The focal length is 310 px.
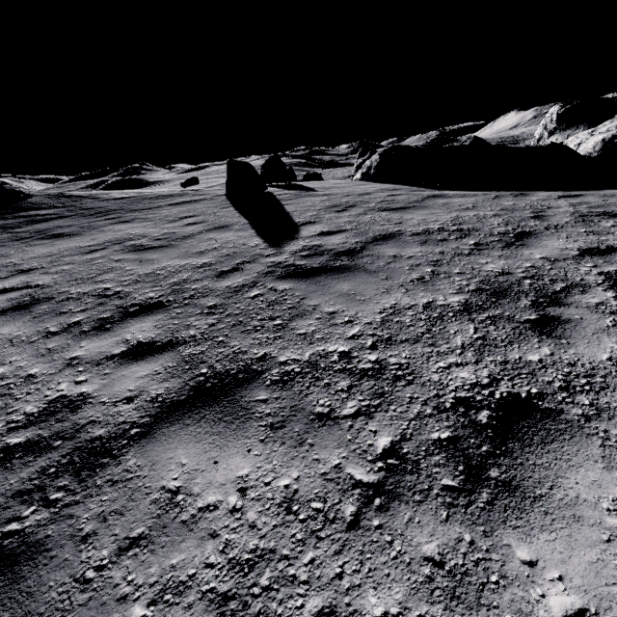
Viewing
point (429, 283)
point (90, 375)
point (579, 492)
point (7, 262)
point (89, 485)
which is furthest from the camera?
point (7, 262)

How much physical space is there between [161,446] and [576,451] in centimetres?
259

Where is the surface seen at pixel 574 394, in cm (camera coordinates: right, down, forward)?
(183, 60, 213)

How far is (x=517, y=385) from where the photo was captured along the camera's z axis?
2.26 metres

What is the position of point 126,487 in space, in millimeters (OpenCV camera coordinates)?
(-1114, 1097, 1892)

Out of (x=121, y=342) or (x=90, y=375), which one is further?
(x=121, y=342)

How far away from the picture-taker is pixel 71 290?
16.3 feet

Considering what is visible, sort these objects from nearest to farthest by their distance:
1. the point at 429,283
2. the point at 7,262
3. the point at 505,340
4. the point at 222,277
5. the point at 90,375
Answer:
1. the point at 505,340
2. the point at 90,375
3. the point at 429,283
4. the point at 222,277
5. the point at 7,262

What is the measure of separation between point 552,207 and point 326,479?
739 cm

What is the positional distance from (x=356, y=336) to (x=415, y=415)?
3.44 feet

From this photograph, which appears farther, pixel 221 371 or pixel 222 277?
pixel 222 277

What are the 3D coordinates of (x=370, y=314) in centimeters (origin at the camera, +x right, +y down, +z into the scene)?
(68, 7, 337)

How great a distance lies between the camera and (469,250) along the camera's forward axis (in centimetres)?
466

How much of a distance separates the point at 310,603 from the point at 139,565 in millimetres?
865

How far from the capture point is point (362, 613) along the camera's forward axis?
4.19ft

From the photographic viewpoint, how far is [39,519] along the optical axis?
1777 mm

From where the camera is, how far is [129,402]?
2.56m

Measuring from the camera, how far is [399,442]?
196 centimetres

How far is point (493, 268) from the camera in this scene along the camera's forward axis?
4.04 m

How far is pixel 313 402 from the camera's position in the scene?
2332mm

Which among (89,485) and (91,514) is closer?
(91,514)

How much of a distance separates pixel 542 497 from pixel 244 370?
2167 millimetres

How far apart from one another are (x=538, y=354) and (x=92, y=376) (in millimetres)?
3971
